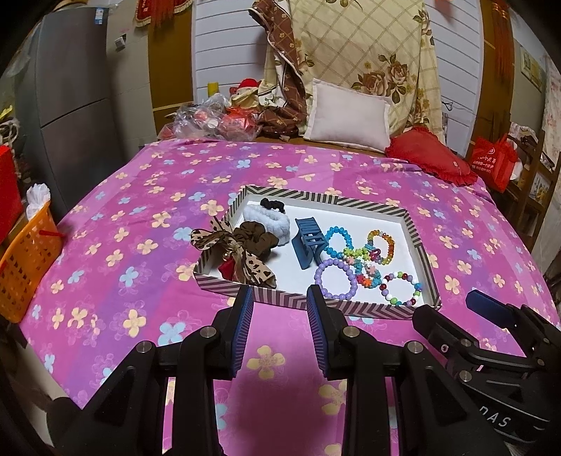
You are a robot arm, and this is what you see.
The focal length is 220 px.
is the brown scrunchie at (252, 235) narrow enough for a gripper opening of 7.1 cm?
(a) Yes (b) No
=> (a)
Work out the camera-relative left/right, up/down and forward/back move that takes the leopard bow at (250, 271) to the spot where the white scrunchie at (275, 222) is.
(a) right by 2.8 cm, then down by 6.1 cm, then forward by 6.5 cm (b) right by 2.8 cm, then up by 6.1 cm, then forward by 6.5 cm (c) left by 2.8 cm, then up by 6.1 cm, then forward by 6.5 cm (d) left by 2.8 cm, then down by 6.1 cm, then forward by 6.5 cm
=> (b)
